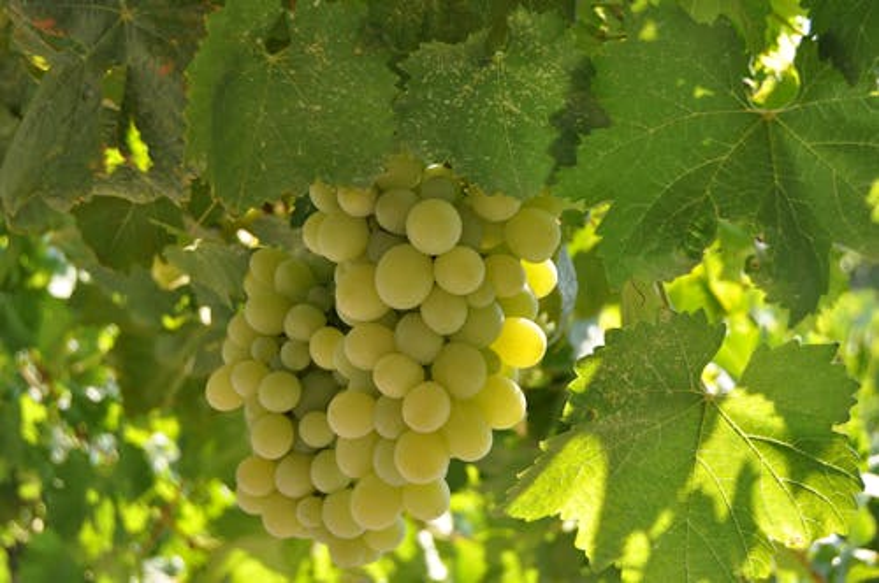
the bunch of green grapes located at (382,353) physical width: 0.107 metres
required jaw opening for the green leaf located at (491,102): 0.065 metres
gripper opening for the single grape located at (405,276): 0.022 metres
estimated 3D distance, the single grape located at (405,276) to the green leaf located at (491,102): 0.066 metres
